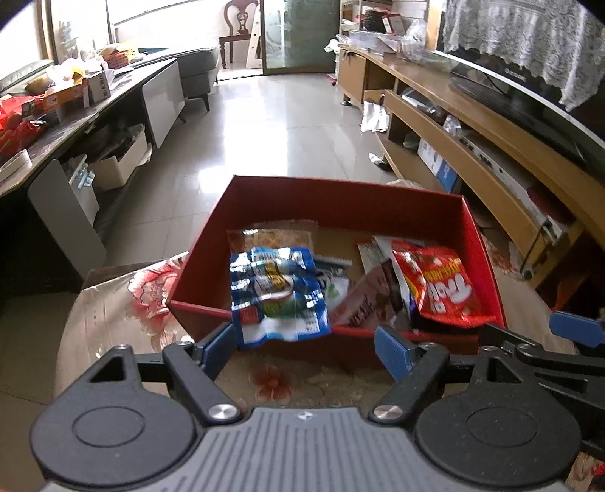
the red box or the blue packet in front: The blue packet.
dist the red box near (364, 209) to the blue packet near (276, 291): 6.5 inches.
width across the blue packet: 2.6 inches.
